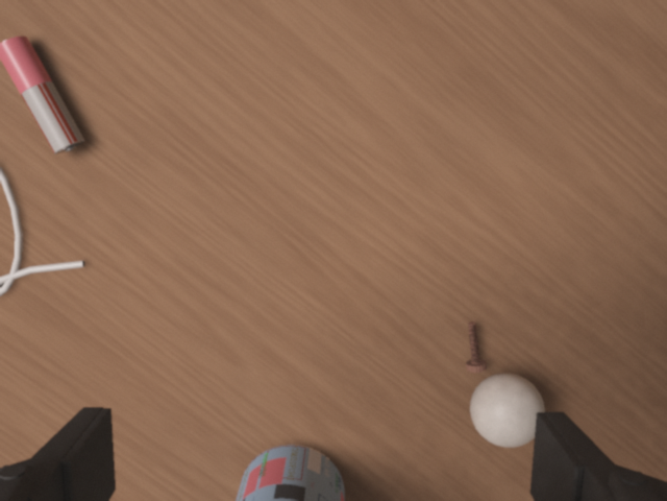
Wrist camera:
Operator: Of the battery at pixel (40,94) and the spot at (651,474), which is a longer way from the camera?
Robot: spot at (651,474)
Operator: In the actual world, the spot at (304,22) is how far from the bolt at pixel (474,360), in inches? No need to be exact. Digits only.
Robot: 7
Operator: From where this photo was taken, how far away is the bolt at pixel (474,360), in inches? No need to be exact. Digits only.
Robot: 12
Operator: Tell me how far into the scene the ball at pixel (505,409) sits, measured from the camera. Give it in inches. No need to be exact. Digits only.
Robot: 11
Operator: Camera distance of the spot at (609,38), in inches? No need to be exact. Digits only.
Robot: 11
Operator: In three-dimensional space, how far apart are the battery at pixel (40,94) and the ball at pixel (505,409), in inches? No need to be exact. Digits only.
Robot: 10
Operator: What distance is the spot at (471,242) from the camera at, in inches? No need to be exact. Digits only.
Robot: 12
Operator: Next, the distance between the spot at (450,428) and the spot at (651,474). Give it in inches. No need to be exact. Digits only.
Robot: 4
